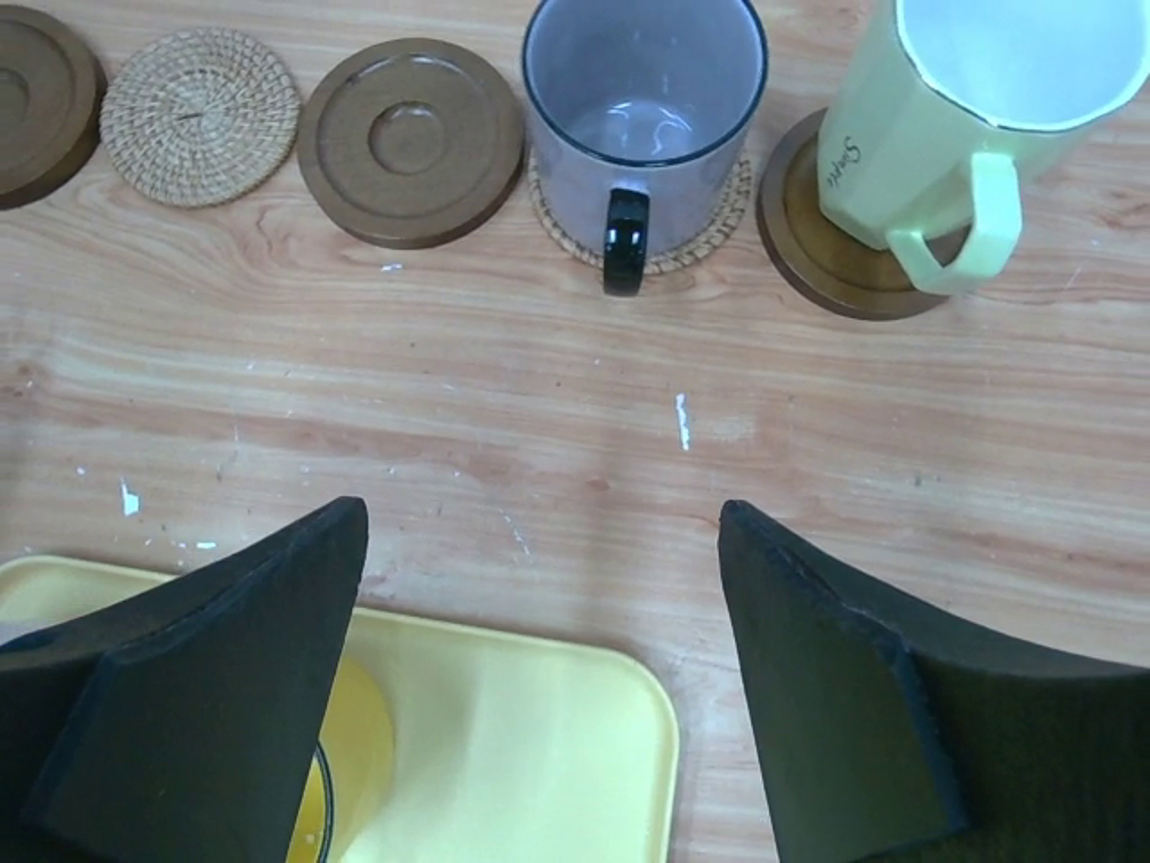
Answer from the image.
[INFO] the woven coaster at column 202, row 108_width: 3.8 inches
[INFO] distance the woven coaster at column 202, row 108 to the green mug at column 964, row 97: 13.4 inches
